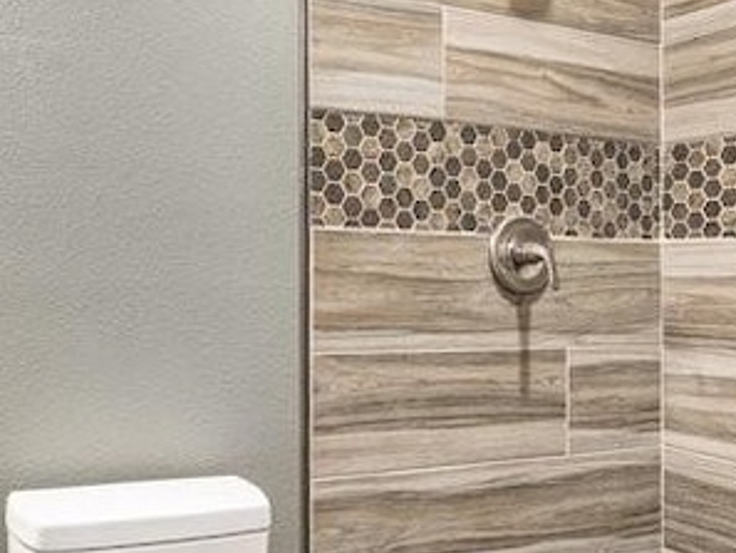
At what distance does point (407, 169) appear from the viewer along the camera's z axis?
1.77m

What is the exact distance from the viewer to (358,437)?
1721 millimetres

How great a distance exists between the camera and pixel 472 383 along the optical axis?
186 cm

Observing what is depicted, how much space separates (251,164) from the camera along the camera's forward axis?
162cm

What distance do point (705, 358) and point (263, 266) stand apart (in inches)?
38.9

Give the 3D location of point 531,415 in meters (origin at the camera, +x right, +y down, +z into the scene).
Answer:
(0.32, 0.28, 1.94)

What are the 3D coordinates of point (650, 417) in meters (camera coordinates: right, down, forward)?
(0.60, 0.31, 2.12)

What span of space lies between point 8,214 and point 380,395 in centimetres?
77

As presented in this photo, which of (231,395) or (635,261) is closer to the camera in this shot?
(231,395)

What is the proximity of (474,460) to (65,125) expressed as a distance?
1.03 metres

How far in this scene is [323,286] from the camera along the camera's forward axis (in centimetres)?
168

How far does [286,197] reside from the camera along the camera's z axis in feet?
5.42

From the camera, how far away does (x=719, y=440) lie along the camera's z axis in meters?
2.02

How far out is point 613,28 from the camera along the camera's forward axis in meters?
2.04

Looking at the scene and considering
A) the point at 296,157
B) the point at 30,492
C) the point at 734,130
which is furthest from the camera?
the point at 734,130

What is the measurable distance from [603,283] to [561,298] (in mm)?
120

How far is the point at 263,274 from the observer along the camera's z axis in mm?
1637

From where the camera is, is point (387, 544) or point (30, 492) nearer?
point (30, 492)

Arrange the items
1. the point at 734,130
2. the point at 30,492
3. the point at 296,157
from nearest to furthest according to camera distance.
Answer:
the point at 30,492 < the point at 296,157 < the point at 734,130

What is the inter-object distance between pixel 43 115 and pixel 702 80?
1385 millimetres

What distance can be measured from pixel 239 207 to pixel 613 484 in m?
1.04

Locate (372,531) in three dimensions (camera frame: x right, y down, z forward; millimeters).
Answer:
(2, 481, 1739)
